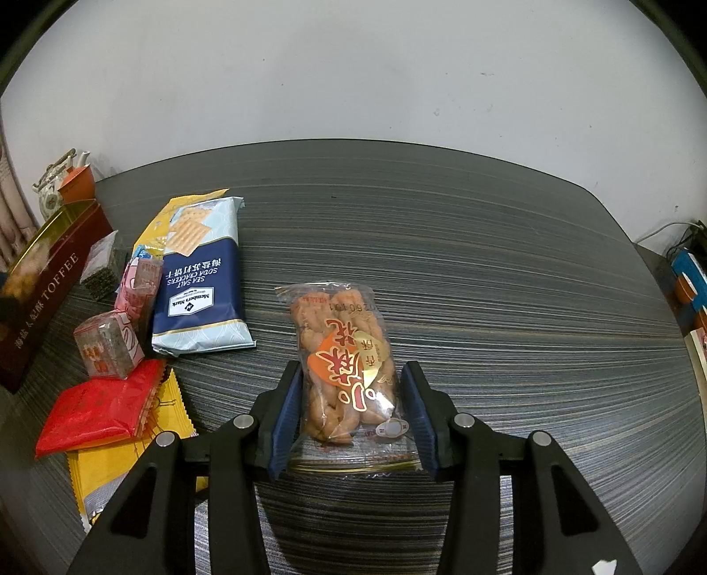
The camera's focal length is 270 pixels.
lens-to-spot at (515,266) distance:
18.7 cm
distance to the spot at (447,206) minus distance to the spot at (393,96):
-5.7 cm
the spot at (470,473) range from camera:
5.4 cm
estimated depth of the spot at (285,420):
8.1 cm
